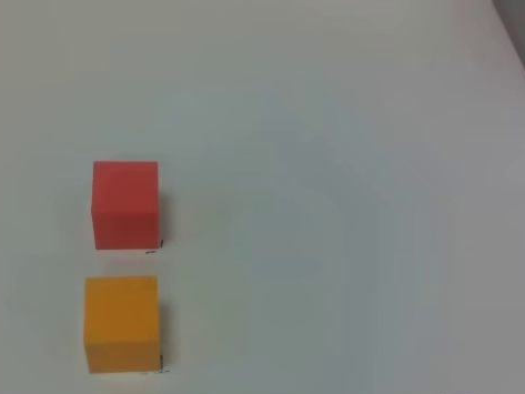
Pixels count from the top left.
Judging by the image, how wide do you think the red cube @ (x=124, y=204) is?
Around 1.6 inches
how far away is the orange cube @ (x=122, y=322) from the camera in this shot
Around 14.4 inches
